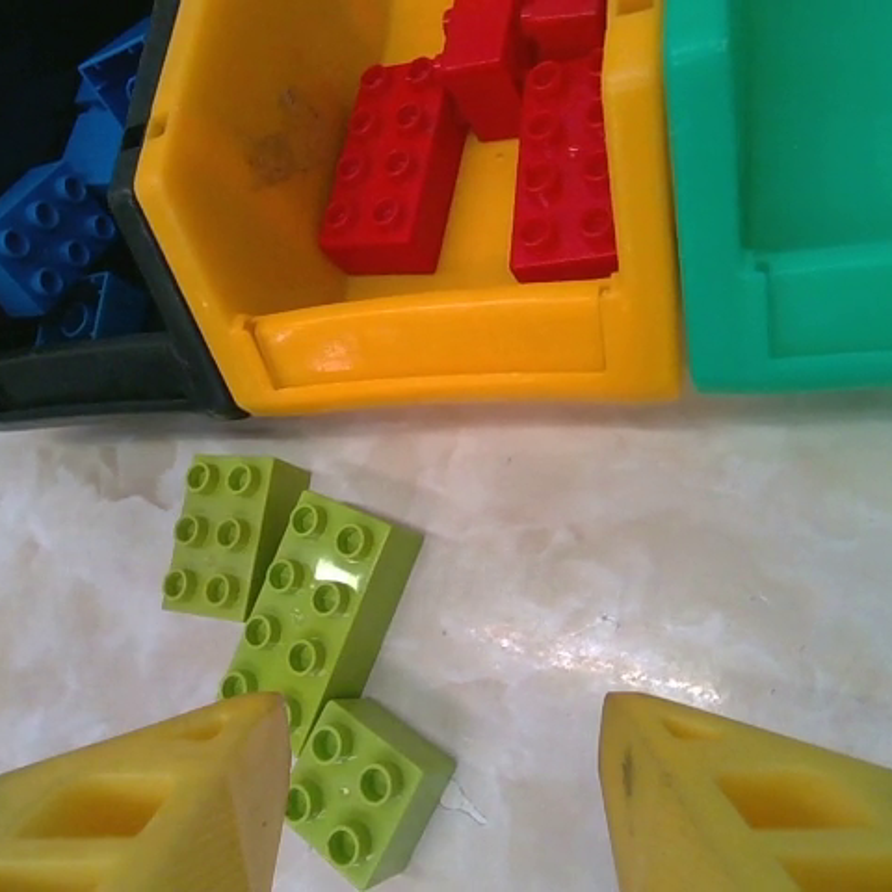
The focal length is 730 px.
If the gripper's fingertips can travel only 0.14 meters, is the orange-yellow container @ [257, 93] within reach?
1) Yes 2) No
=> 2)
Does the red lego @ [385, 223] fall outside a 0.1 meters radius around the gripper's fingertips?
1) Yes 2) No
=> 1)
